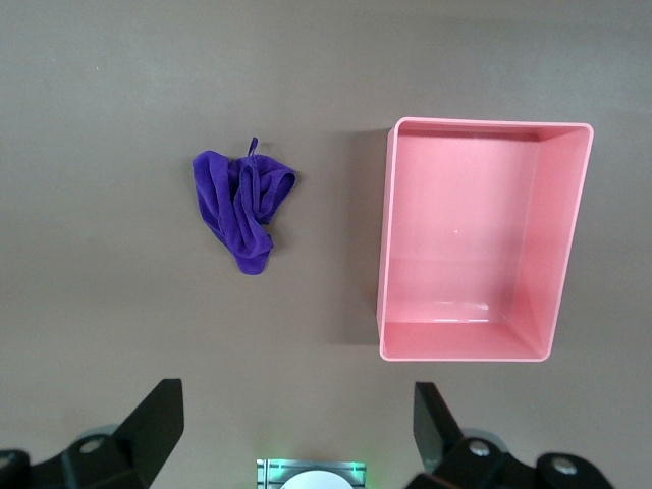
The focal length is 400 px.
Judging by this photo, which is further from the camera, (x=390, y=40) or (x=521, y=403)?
(x=521, y=403)

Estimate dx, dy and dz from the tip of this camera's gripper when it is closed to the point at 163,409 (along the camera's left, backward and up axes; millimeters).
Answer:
(45, 31, 5)

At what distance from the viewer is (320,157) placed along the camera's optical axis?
0.567 meters

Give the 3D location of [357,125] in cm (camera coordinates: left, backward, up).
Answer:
(-4.0, -55.6, 17.0)

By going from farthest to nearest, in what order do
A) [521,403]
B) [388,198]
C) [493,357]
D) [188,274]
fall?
[521,403], [188,274], [493,357], [388,198]

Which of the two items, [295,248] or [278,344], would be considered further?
[278,344]

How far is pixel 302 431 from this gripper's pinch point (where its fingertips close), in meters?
0.592

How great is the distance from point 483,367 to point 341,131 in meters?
0.452

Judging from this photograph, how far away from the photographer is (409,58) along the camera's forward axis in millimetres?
534

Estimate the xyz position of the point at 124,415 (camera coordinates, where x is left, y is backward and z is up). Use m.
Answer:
(0.351, -0.673, -0.291)

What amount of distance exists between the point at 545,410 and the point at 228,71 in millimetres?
756

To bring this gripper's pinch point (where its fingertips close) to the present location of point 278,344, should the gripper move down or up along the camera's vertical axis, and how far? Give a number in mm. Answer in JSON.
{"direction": "down", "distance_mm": 102}

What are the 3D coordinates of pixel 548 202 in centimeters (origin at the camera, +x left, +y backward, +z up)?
(-30.7, -54.6, 6.1)

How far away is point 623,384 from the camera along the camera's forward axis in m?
0.680

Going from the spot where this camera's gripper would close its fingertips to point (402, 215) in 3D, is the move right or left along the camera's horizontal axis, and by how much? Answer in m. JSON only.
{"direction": "right", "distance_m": 0.121}

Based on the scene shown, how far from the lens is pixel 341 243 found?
0.601 m

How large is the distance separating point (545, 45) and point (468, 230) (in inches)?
10.73

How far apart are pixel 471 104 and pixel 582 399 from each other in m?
0.547

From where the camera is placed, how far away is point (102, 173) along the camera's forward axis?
56.4 cm

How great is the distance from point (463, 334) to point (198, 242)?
427mm

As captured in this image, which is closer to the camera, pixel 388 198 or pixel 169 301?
pixel 388 198

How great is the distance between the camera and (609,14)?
526mm

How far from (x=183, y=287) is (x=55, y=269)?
19.6cm

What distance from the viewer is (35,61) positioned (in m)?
0.523

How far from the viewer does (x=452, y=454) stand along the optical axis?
0.339 feet

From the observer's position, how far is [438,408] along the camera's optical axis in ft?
0.412

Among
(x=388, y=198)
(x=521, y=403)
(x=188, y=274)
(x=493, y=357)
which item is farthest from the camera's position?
(x=521, y=403)
